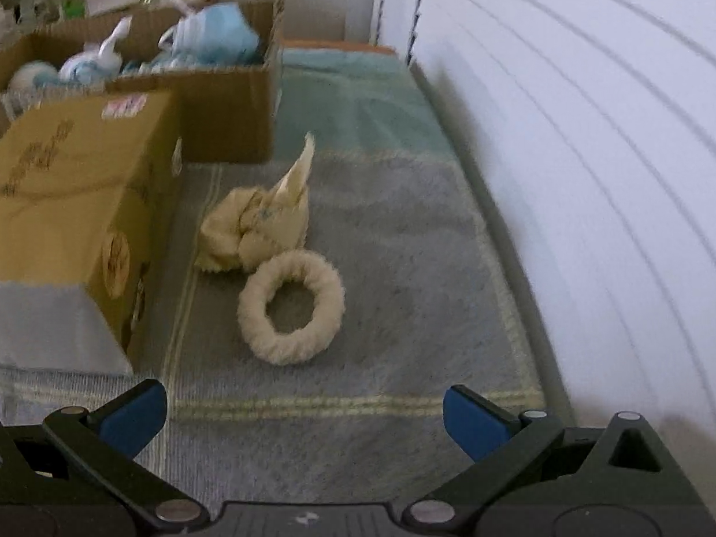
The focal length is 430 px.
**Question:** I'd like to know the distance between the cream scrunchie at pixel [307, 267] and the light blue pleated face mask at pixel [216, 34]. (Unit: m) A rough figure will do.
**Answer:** Around 0.16m.

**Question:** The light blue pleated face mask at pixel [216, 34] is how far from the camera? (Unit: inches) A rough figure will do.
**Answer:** Around 9in.

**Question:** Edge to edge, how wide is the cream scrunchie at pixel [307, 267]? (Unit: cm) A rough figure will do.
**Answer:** Around 4cm.

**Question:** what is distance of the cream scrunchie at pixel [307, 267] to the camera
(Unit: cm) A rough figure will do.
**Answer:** Around 17cm.

